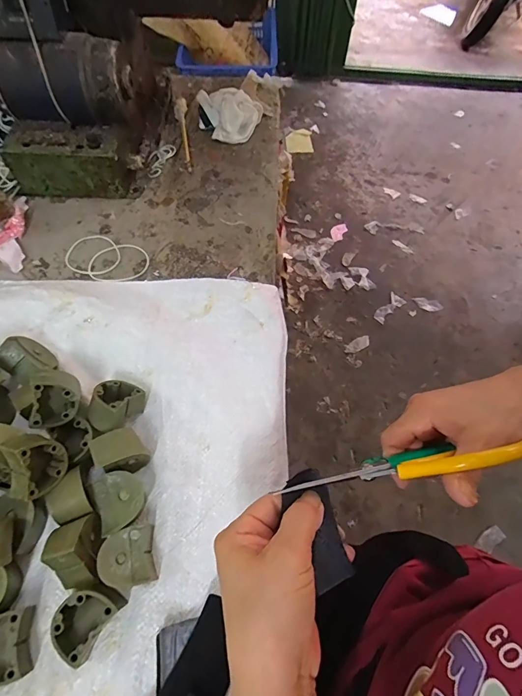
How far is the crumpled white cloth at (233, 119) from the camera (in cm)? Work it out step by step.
Edges: (199, 106), (262, 106)
Real size ≈ 10.6 cm
Apparent size = 262 − 199 = 63 px
Focal length ≈ 370 px
Depth = focal length × real size ÷ apparent size = 370 × 10.6 ÷ 63 = 62.3 cm
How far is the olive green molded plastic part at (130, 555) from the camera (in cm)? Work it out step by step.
Edges: (127, 527), (127, 599)
Real size ≈ 6.1 cm
Apparent size = 599 − 527 = 72 px
Depth = focal length × real size ÷ apparent size = 370 × 6.1 ÷ 72 = 31.3 cm
